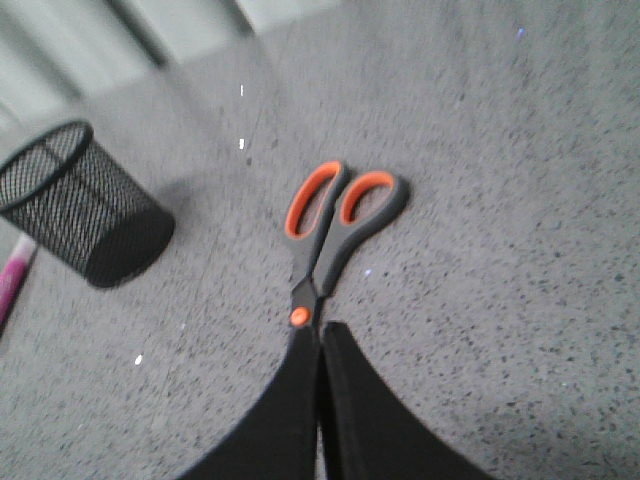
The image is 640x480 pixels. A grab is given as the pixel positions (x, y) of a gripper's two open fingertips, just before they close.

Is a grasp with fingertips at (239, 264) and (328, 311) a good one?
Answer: No

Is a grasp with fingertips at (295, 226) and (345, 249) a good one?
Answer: No

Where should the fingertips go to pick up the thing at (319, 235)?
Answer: [[276, 221], [368, 257]]

